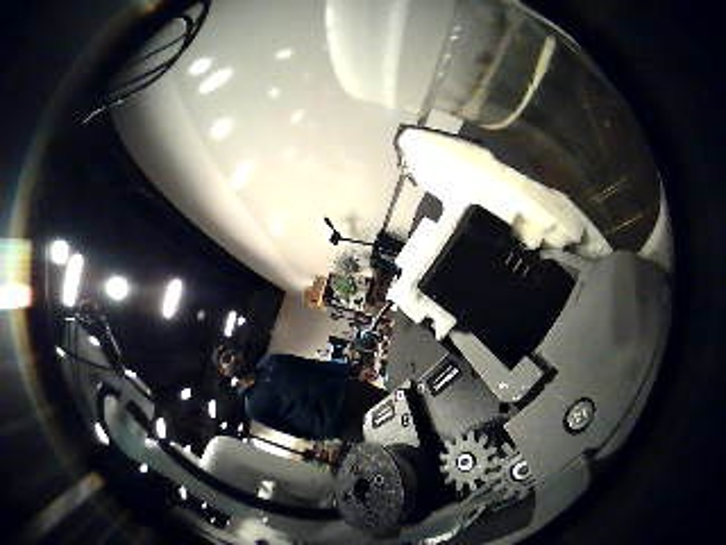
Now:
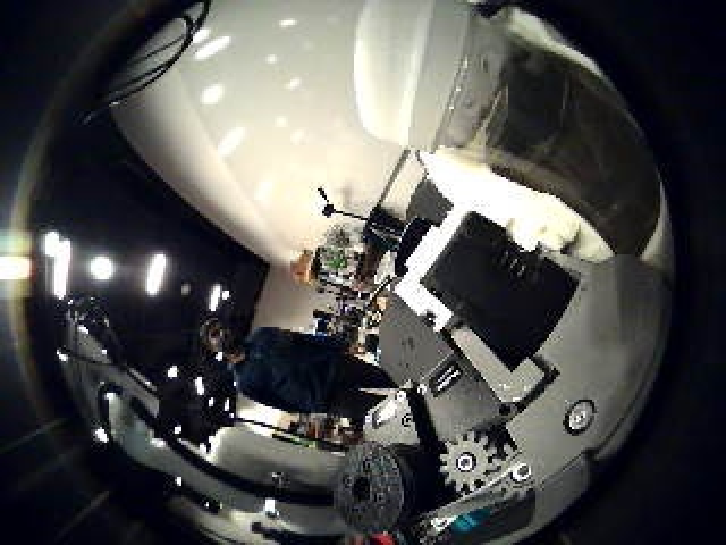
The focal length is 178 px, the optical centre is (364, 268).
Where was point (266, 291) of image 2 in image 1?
[281, 319]
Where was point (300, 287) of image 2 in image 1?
[314, 314]
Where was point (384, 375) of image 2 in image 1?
hidden
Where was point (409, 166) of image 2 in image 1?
[407, 191]
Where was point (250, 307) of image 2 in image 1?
[266, 335]
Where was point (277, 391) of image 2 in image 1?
[288, 415]
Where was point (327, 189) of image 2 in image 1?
[334, 218]
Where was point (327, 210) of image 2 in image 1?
[334, 237]
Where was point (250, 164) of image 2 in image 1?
[261, 197]
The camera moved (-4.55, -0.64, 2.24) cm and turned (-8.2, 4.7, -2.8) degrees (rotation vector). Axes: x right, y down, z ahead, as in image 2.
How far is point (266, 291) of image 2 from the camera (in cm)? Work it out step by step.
In image 1: (281, 319)
Lens distortion: too large to triangulate
Depth: about 498.8 cm
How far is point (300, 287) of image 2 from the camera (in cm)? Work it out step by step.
In image 1: (314, 314)
Lens distortion: small
Without the rotation = (314, 314) rotated by (8.2, -4.7, 2.8) degrees = (298, 286)
Disparity in x = 298 - 300 = -2 px, too small to triangulate
Depth: about 513.6 cm
